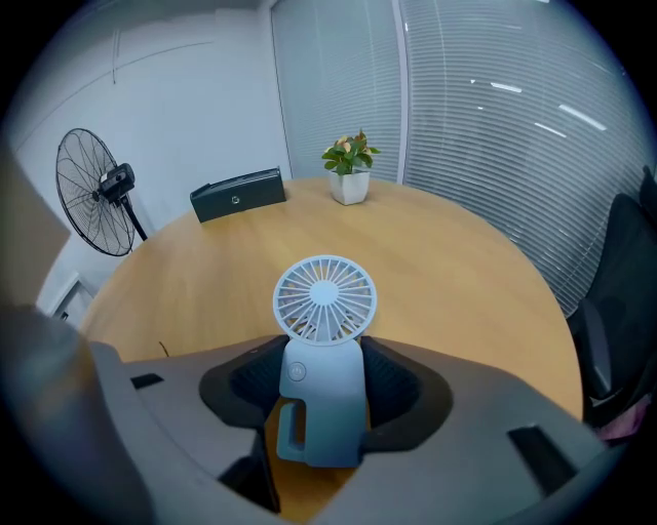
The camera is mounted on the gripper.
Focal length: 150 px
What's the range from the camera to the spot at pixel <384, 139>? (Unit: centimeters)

roughly 64.5 centimeters

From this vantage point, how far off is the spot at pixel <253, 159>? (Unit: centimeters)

roughly 120.5 centimeters

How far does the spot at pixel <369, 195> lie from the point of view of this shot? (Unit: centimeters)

roughly 38.1 centimeters

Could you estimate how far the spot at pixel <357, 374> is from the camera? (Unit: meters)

roughly 0.079 meters

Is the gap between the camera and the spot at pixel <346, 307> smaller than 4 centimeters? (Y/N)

N

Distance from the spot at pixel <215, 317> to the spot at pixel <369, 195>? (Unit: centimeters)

roughly 40.3 centimeters

